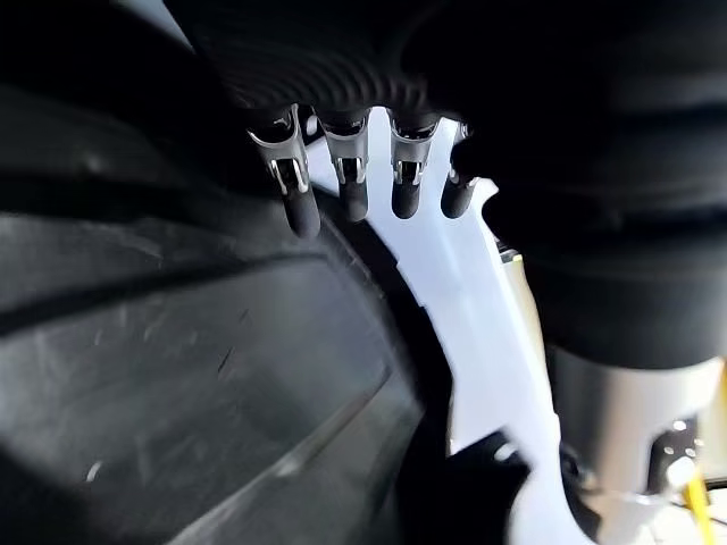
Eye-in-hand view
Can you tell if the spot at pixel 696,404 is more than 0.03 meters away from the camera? Yes.
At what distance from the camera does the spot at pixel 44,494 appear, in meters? About 0.097 meters.
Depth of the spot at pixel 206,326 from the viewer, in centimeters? About 15.4 centimeters.
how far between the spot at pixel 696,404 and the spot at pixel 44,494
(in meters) About 0.162 meters.
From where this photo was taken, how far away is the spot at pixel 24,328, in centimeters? About 10.6 centimeters.
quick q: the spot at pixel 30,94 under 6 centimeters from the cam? No.
